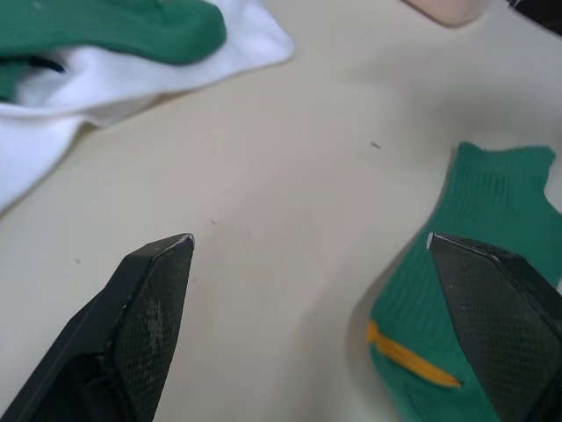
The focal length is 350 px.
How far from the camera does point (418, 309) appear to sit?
0.148 metres

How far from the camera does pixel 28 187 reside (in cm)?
13.9

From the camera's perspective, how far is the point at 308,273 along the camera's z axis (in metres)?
0.153

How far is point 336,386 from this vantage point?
0.129 m

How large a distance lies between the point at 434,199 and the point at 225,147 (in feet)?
0.411

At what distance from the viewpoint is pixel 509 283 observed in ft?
0.220

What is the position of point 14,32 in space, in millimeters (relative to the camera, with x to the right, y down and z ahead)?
(-123, -82, 159)

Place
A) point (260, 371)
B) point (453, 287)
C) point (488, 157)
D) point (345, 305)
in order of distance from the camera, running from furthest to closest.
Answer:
point (488, 157) > point (345, 305) > point (260, 371) > point (453, 287)

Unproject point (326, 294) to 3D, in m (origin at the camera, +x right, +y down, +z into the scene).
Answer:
(0.020, 0.037, 0.149)

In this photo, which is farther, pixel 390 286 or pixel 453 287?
pixel 390 286

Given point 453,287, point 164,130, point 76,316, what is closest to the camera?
point 76,316

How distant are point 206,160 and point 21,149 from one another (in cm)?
7.9

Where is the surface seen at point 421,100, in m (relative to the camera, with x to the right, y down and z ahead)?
(0.109, -0.085, 0.268)

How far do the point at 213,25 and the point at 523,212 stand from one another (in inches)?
9.08

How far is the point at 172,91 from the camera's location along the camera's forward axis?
0.193 m

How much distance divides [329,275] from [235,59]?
15.9 cm

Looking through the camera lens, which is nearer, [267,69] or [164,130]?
[164,130]

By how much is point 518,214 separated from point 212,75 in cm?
20.5

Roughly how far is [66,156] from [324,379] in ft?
0.478

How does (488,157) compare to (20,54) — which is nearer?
(20,54)

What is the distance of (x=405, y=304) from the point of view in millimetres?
148

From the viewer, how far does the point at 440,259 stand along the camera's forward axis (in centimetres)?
9.3

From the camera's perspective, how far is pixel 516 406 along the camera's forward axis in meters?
0.065
